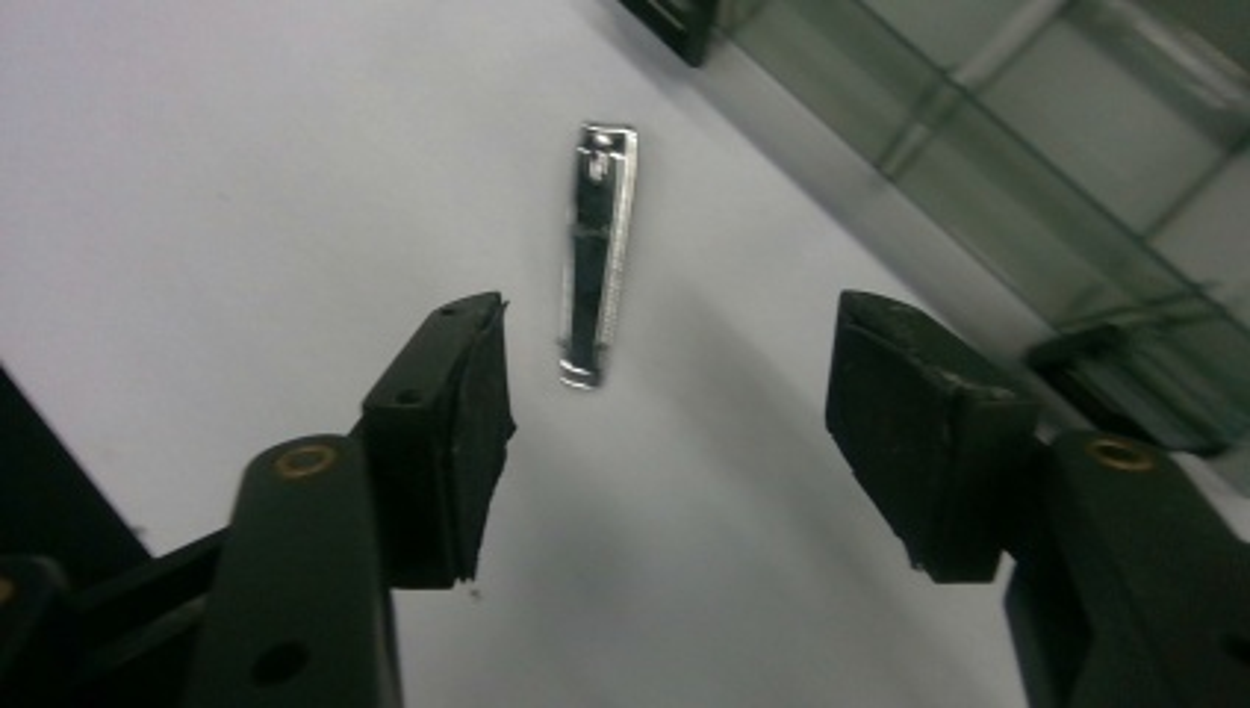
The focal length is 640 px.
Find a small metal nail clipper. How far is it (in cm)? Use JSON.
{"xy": [596, 258], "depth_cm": 13.6}
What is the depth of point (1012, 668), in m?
0.127
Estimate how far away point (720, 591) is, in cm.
13.4
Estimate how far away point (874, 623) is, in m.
0.130
